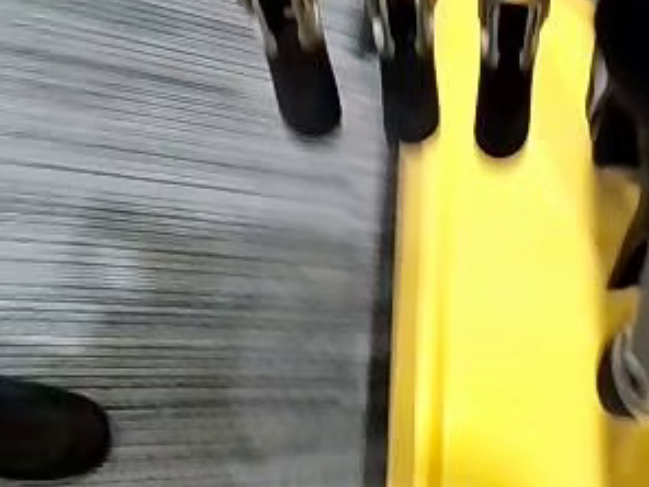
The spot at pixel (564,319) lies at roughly 16.9 in from the camera.
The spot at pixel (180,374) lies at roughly 22.4 in from the camera.
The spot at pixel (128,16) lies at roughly 24.2 in from the camera.
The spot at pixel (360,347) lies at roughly 23.8 in from the camera.
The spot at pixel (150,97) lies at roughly 23.8 in from the camera.
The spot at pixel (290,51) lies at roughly 5.7 in from the camera.
